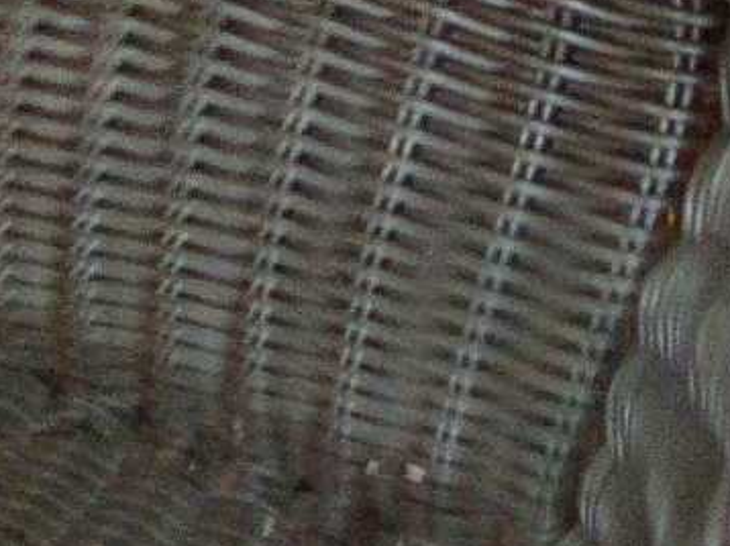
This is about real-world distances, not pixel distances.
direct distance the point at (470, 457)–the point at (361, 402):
36 millimeters.
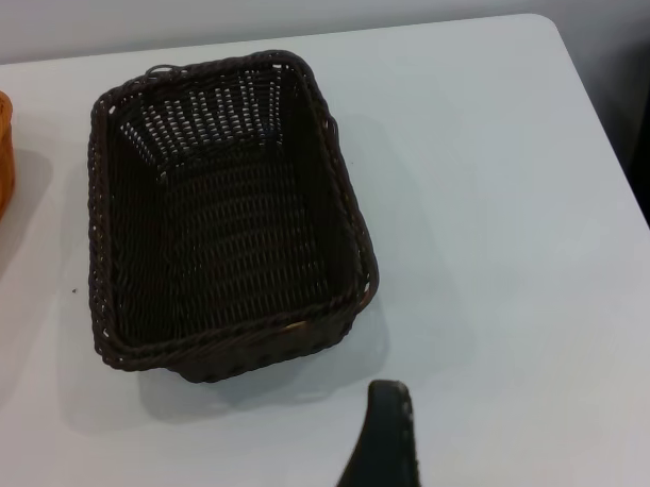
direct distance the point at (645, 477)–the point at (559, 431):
66 millimeters.
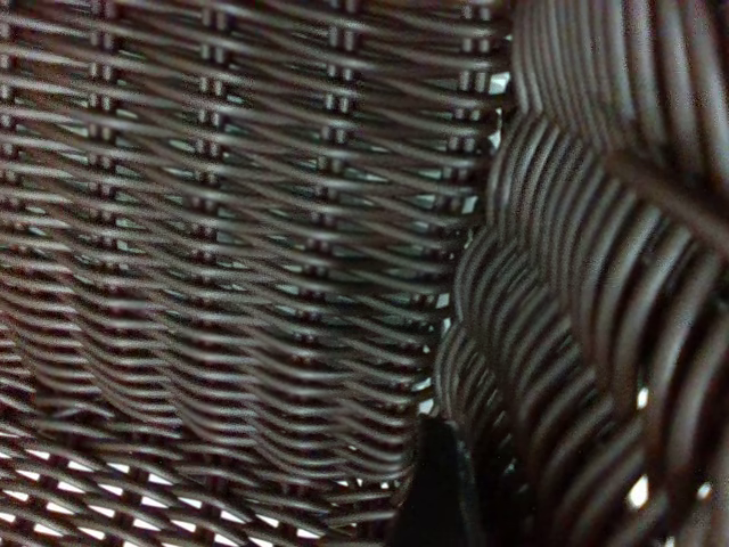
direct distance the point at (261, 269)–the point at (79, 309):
50 millimeters.
